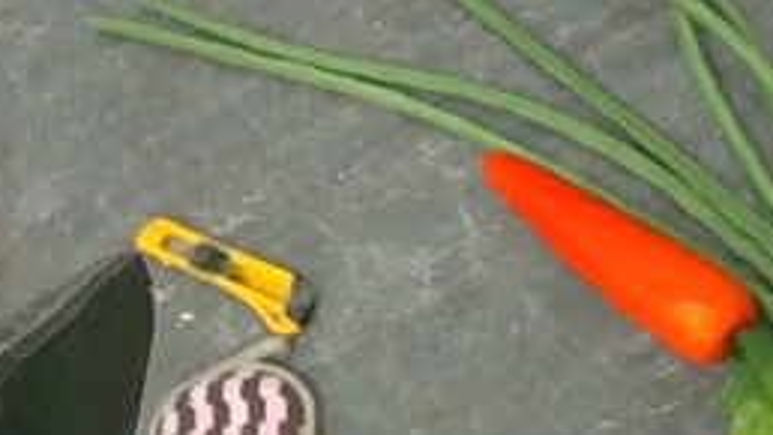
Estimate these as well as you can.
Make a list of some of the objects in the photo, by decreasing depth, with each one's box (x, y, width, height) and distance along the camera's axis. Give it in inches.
yellow utility knife: [135, 216, 180, 123]; 25.1 in
orange carrot: [482, 153, 276, 210]; 21.3 in

